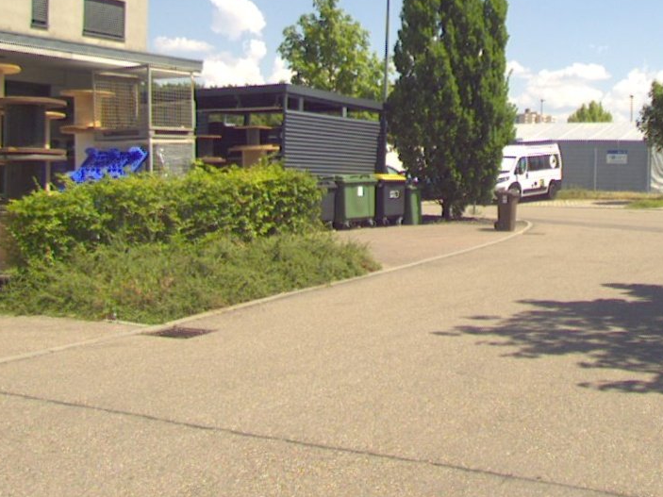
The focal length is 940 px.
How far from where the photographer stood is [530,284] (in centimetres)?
1254

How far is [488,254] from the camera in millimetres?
17071

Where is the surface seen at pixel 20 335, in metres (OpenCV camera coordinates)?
(-2.83, 0.76, 9.00)

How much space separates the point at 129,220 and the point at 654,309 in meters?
6.58

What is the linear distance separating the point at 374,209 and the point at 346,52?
9.65 metres

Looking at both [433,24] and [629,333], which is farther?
[433,24]

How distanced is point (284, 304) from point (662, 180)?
47836 millimetres

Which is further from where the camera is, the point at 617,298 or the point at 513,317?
the point at 617,298

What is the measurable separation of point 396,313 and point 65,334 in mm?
3329

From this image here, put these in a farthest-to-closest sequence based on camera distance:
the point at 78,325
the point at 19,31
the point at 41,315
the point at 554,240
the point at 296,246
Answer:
the point at 19,31 > the point at 554,240 > the point at 296,246 > the point at 41,315 > the point at 78,325

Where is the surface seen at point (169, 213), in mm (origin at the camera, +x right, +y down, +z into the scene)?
(-2027, -443, 12105)

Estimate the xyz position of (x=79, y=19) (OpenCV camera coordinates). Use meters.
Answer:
(-8.03, -7.19, 30.51)

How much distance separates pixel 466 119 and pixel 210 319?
52.1 feet

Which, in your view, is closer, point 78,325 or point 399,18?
point 78,325

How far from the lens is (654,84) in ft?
119

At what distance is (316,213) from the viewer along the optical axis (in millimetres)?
14456

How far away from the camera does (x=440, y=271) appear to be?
1442 cm

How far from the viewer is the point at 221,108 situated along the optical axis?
26.8m

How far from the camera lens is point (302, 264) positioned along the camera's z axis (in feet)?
40.1

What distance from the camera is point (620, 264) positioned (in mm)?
15072

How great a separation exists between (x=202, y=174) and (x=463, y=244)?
25.3 feet

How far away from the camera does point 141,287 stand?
10.1 meters

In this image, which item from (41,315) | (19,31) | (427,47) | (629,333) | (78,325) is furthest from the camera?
(19,31)
